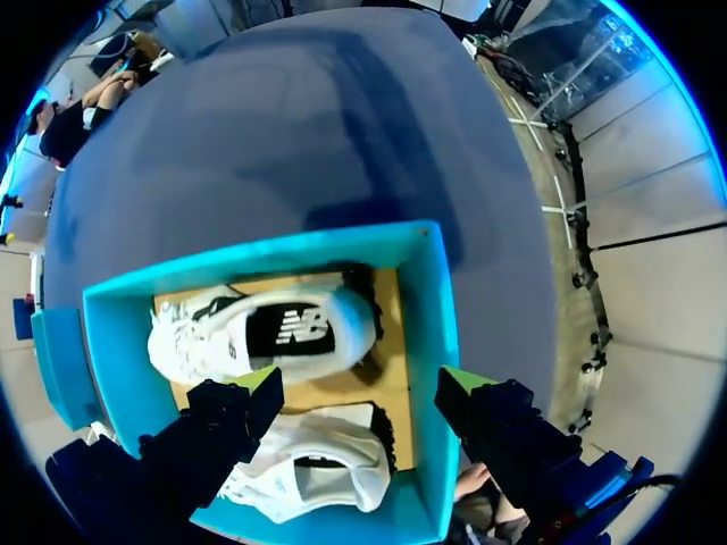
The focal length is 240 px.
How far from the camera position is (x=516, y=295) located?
0.27m

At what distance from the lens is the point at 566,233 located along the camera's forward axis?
41.31 inches

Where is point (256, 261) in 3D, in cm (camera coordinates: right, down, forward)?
(-7.0, -1.1, 14.8)

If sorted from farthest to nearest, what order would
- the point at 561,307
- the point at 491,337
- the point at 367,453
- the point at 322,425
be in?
the point at 561,307
the point at 491,337
the point at 322,425
the point at 367,453

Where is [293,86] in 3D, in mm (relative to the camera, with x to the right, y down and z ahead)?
(-109, -307, 284)

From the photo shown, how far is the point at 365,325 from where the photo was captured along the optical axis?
16.1 cm

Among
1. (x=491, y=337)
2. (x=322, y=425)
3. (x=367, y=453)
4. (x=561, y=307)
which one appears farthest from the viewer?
(x=561, y=307)

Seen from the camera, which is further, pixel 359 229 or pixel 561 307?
pixel 561 307

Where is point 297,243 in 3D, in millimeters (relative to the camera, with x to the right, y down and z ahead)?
(-36, -19, 132)

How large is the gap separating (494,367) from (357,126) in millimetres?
369

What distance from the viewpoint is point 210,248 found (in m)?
0.27

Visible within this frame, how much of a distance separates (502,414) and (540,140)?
5.970 ft

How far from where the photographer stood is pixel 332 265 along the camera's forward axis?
0.681ft

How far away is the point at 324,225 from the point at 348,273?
0.06m

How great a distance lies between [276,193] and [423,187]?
0.597ft

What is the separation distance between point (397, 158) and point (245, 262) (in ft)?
0.75

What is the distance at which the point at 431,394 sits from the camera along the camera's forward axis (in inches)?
6.59

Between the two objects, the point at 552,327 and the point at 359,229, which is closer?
the point at 359,229

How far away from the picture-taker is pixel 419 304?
0.588ft

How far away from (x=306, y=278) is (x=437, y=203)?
180 mm

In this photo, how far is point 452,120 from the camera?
0.919 ft

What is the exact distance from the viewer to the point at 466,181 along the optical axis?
10.84 inches

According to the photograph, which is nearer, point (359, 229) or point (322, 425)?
point (359, 229)
